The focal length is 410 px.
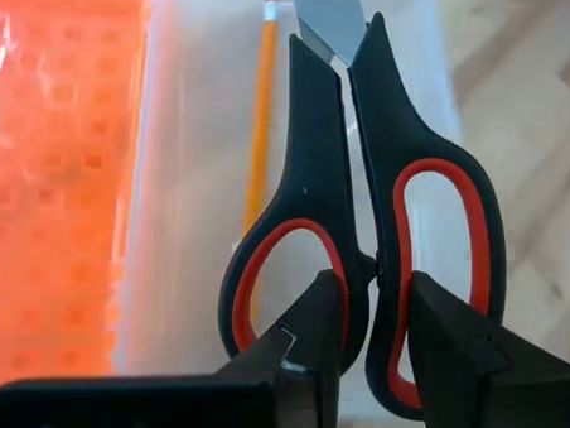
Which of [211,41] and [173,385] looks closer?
[173,385]

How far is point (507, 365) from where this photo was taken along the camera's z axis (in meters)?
0.056

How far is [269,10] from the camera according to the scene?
228 mm

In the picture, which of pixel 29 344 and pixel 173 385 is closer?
pixel 173 385

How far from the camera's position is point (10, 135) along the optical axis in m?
0.196

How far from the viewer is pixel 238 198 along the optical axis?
0.199 metres

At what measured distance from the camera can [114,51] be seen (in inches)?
8.39

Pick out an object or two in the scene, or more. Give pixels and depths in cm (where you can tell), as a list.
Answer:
- yellow pencil [260,114]: 21.1 cm
- red-and-black scissors [363,203]
- handles [373,260]

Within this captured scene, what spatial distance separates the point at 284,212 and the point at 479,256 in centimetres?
5.2

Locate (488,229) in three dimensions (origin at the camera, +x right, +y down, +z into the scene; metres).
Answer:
(0.053, 0.004, 0.100)

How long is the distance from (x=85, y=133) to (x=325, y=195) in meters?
0.147

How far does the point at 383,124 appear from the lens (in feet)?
0.322

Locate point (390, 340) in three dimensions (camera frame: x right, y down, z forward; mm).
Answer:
(25, 30, 96)

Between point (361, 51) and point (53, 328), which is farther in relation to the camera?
point (53, 328)

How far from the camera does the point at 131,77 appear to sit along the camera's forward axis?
0.211 meters

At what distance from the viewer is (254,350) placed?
0.217 feet

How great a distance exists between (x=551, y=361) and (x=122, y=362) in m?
0.160

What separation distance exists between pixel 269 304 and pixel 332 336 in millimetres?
108
